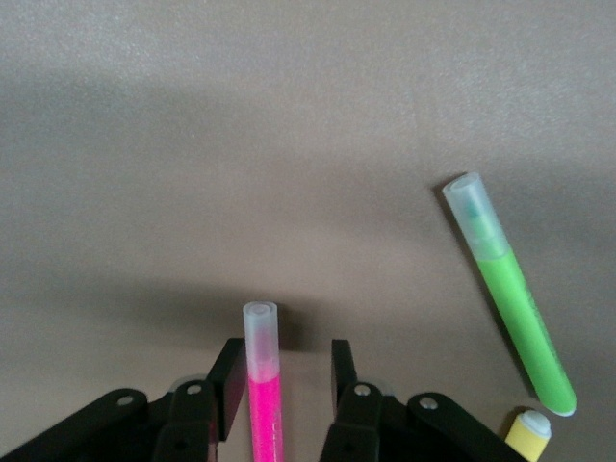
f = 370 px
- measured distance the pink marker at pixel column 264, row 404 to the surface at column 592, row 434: 175 mm
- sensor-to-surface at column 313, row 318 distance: 178 mm
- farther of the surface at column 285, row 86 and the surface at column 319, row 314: the surface at column 319, row 314
